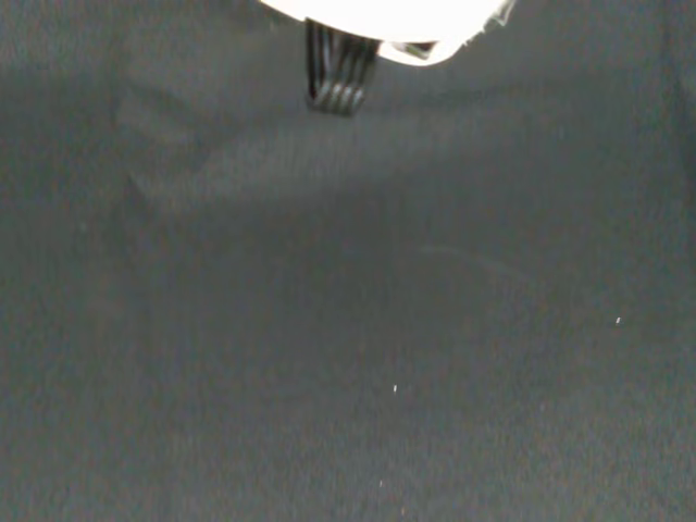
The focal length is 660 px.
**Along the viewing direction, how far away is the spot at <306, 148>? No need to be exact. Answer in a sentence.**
The camera is separated from the spot at <306, 148> by 284 millimeters.

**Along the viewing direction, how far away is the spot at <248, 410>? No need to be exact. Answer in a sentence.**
The camera is separated from the spot at <248, 410> by 280 millimeters.

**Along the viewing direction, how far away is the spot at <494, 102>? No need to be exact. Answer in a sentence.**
The camera is separated from the spot at <494, 102> by 278 millimeters.

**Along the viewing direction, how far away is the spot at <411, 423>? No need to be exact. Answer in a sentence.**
The camera is separated from the spot at <411, 423> by 274 millimeters.

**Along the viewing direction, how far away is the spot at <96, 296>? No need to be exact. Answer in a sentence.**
The camera is separated from the spot at <96, 296> by 289 millimeters.

